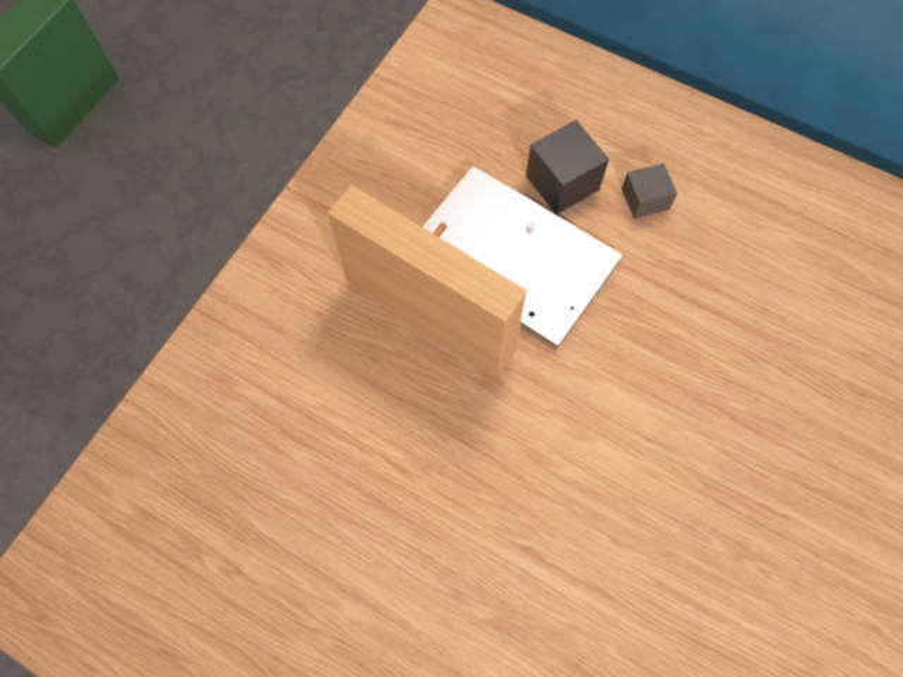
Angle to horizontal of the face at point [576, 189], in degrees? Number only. 90
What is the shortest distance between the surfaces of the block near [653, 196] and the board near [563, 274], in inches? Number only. 2.3
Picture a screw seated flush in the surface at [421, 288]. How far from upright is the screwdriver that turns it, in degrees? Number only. 90
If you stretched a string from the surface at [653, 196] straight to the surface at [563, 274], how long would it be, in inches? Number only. 5.4
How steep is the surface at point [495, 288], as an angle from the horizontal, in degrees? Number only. 0
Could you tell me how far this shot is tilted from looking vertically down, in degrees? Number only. 22
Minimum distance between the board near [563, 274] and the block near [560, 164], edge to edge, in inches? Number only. 0.4
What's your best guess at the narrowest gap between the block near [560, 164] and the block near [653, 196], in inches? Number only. 1.0
